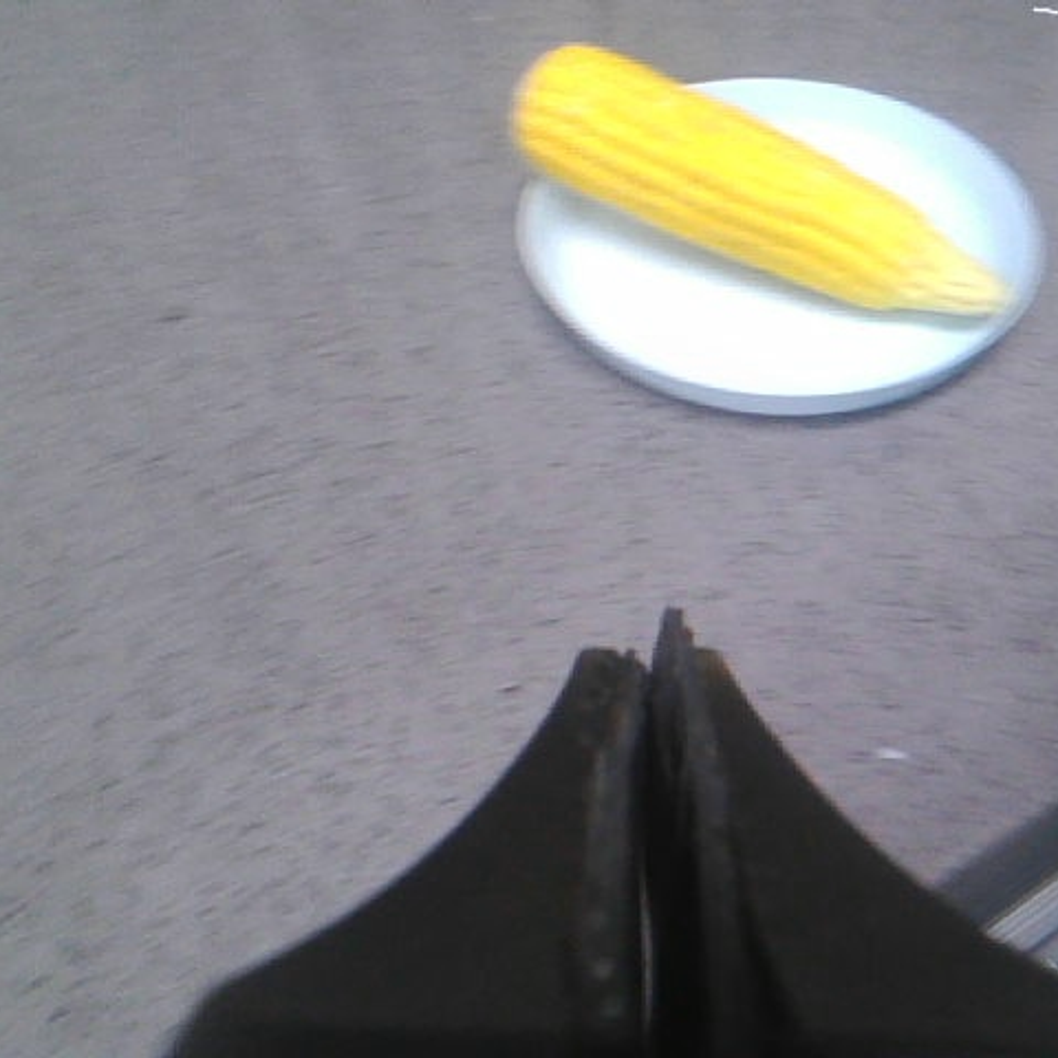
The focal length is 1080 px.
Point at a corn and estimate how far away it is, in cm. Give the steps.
Pixel: (655, 148)
Edges: (521, 86), (997, 307)
Apparent size = sqrt((997 - 521)**2 + (307 - 86)**2) = 525 px
Actual size ~ 18.2 cm
Distance = focal length * actual size / apparent size = 1080 * 18.2 / 525 = 37.4 cm
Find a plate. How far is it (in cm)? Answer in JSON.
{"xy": [693, 325], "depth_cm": 38.0}
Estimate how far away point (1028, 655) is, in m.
0.30
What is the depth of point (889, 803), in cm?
27.1
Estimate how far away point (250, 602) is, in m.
0.32
